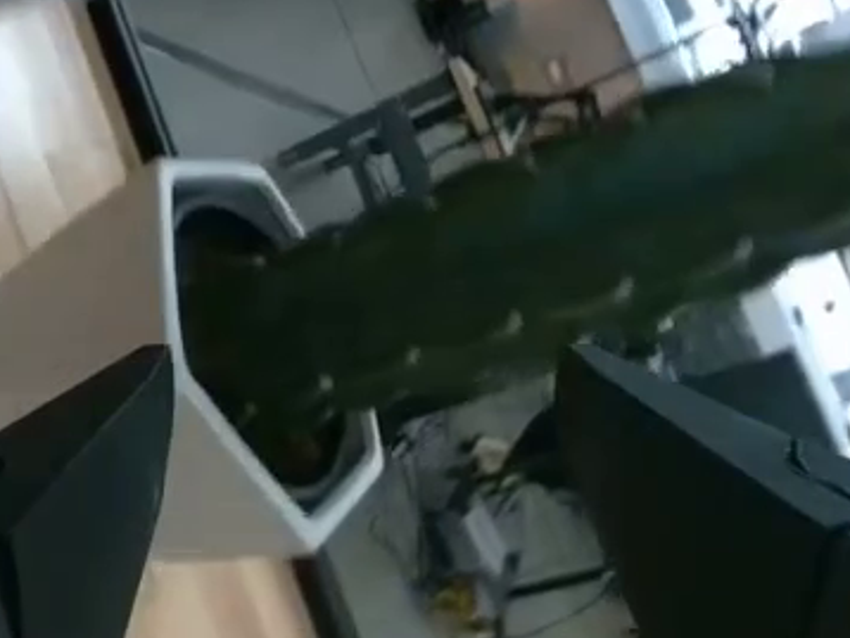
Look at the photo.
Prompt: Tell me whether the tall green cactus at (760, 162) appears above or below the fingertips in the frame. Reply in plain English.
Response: In the frame, the tall green cactus at (760, 162) is above the fingertips.

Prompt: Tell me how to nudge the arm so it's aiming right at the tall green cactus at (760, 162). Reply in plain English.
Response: The offset is 10.9 centimeters right and 0.7 centimeters up.

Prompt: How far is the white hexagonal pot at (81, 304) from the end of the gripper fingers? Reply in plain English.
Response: 15.1 centimeters, roughly.

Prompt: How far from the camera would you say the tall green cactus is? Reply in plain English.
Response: 20.4 centimeters.

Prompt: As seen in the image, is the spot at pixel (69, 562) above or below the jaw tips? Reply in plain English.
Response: In the image, the spot at pixel (69, 562) is below the jaw tips.

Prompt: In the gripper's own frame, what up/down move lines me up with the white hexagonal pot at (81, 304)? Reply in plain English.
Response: For the arm to point straight at the white hexagonal pot at (81, 304), its up/down shift in the tool frame is 4.2 centimeters down.

